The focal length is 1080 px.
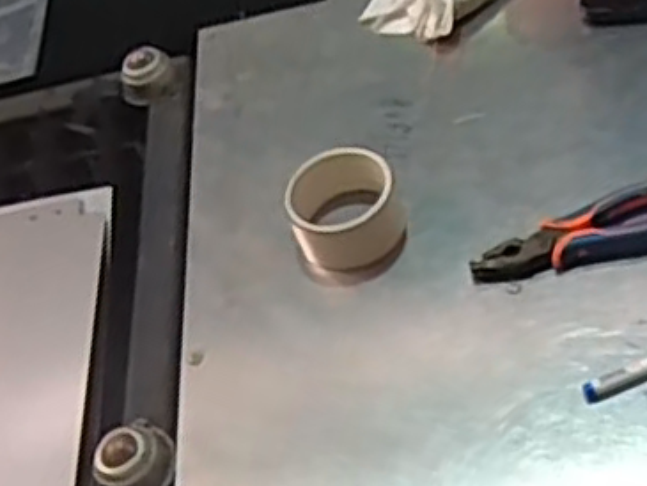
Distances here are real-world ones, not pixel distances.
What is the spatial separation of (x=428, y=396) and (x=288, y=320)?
0.431 feet

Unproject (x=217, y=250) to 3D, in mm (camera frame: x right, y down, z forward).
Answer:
(-83, 6, 880)

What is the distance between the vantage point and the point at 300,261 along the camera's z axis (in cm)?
85.2

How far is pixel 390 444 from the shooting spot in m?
0.740

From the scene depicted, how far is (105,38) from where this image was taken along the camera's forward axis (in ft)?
3.544

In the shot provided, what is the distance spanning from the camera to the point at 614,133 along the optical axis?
846 millimetres

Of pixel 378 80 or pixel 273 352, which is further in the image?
pixel 378 80

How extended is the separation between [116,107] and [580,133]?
0.447m

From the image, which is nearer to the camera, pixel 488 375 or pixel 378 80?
pixel 488 375

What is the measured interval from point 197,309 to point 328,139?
0.193 meters

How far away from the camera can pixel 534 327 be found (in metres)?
0.756

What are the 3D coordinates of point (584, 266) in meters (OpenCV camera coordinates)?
(0.190, 0.017, 0.769)

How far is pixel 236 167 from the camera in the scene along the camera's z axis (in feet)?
3.052

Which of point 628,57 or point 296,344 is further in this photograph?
point 628,57

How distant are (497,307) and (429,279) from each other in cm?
6.3

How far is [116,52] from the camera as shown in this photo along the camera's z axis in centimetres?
106.7

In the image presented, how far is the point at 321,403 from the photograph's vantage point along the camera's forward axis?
2.520 feet

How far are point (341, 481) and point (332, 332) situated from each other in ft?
0.394

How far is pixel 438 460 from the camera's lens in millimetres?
724

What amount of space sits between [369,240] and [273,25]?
30.3 centimetres

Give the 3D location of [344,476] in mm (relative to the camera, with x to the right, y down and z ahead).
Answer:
(16, 158, 734)

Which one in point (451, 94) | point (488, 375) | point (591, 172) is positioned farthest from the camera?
point (451, 94)

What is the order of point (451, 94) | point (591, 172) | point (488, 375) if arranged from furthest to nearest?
point (451, 94) → point (591, 172) → point (488, 375)
